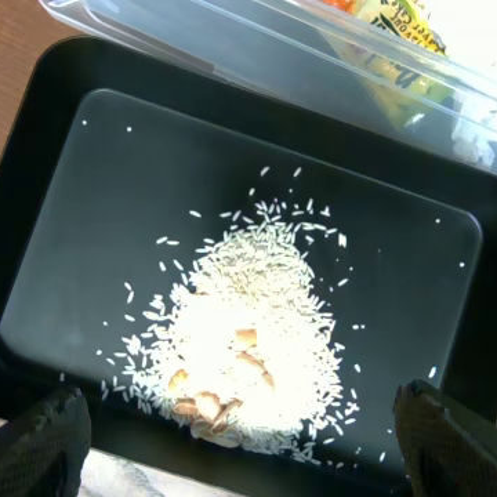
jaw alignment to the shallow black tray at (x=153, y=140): 47 mm to the left, 16 mm up
